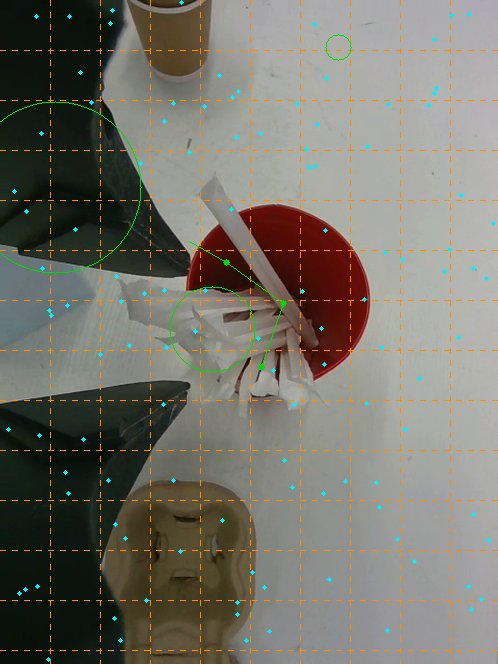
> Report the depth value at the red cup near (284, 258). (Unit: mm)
289 mm
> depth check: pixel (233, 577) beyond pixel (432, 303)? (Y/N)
N
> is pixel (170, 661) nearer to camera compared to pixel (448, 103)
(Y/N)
Y
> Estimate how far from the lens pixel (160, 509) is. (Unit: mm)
313 mm
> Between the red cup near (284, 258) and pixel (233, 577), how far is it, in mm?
226 mm
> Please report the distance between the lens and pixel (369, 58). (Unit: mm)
452 mm
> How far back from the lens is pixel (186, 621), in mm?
278 mm
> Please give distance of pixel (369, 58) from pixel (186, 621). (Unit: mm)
563 mm
